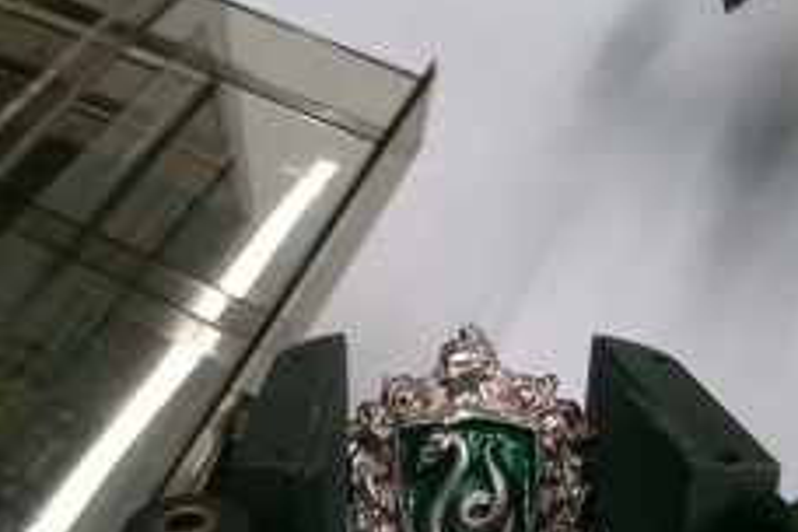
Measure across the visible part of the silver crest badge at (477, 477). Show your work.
Real span ≈ 2.6 cm
Edge pixels: (351, 477), (582, 477)
Apparent span = 582 - 351 = 231 px
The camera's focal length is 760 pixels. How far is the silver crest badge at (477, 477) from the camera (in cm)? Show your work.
Depth = focal length · real span / apparent span = 760 · 2.6 / 231 = 8.6 cm
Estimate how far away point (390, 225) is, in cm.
29.3
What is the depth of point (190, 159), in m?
0.24
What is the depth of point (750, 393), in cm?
27.1
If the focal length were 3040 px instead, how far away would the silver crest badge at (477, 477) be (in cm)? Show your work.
Depth = focal length · real span / apparent span = 3040 · 2.6 / 231 = 34.2 cm
